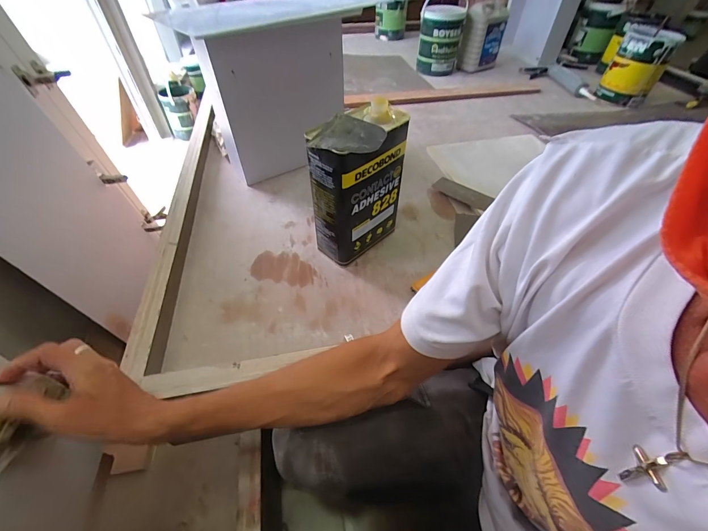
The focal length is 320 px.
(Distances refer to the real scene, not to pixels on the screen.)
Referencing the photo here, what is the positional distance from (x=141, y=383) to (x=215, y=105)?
60.8cm

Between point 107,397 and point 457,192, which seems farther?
point 457,192

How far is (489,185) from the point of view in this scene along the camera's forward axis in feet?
2.569

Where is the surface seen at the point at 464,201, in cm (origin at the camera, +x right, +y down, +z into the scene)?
(26.1, -15.0, 74.4)

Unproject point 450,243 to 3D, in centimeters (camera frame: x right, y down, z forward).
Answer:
(20.3, -4.6, 66.4)

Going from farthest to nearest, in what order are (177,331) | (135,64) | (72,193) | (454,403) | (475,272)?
(135,64), (72,193), (177,331), (454,403), (475,272)

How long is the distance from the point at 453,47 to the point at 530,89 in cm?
40.2

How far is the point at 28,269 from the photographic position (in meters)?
0.616

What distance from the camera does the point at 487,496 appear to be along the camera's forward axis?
38.5 cm

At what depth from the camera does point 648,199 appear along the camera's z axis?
0.183 meters

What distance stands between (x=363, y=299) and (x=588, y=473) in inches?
15.46

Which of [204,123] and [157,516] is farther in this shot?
[204,123]

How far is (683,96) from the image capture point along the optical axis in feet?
3.971

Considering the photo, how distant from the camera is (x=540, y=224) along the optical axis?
0.218 metres

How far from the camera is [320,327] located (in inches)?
20.81

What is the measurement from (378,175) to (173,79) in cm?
170.5

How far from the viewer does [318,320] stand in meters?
0.537

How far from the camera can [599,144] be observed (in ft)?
0.669

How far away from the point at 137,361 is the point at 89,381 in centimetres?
14.9

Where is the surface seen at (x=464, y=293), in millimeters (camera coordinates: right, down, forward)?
(90, 23, 257)

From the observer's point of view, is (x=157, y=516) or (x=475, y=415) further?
(x=157, y=516)

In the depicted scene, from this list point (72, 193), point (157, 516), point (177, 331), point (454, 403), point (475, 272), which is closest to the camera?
point (475, 272)

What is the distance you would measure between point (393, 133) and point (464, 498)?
527 millimetres
